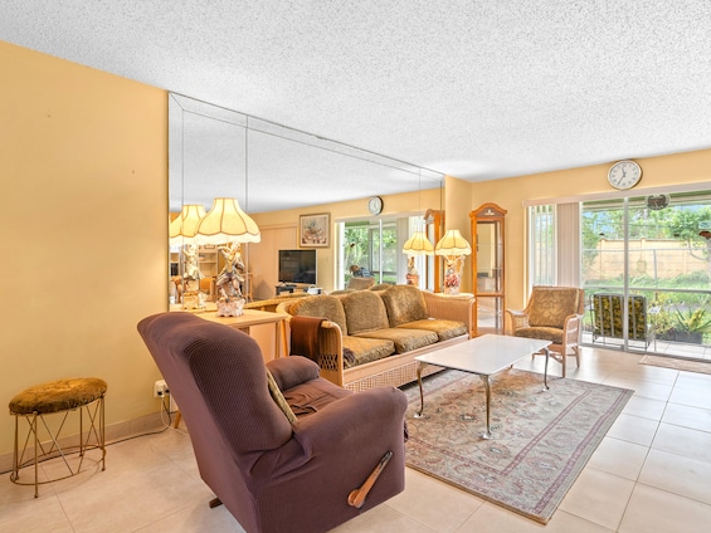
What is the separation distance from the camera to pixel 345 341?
356 cm

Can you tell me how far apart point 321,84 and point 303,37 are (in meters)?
0.64

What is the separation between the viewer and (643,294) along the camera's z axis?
5056mm

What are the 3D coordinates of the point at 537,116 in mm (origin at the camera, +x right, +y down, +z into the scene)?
(1641, -1352, 3438)

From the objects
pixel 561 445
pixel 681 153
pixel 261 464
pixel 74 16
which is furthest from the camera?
pixel 681 153

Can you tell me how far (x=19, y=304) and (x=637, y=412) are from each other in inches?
177

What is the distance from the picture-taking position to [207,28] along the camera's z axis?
7.24 feet

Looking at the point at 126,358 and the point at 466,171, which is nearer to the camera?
the point at 126,358

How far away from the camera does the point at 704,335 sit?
4704 mm

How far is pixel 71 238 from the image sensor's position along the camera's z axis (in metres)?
2.66

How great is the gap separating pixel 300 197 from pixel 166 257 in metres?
1.55

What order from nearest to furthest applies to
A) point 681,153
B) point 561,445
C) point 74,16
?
point 74,16 < point 561,445 < point 681,153

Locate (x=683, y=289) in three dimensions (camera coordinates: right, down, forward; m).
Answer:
(4.18, 0.29, 4.79)

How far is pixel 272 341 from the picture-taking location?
10.2 ft

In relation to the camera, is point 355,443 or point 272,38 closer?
point 355,443

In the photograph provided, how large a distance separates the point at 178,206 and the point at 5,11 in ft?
4.63

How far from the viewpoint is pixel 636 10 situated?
196cm

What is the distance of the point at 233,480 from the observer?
62.2 inches

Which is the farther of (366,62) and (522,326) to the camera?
(522,326)

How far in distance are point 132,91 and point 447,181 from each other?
4292mm

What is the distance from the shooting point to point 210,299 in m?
3.27

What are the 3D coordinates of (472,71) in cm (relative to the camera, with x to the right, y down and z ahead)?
(81, -134, 264)

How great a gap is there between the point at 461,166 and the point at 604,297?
8.51 ft
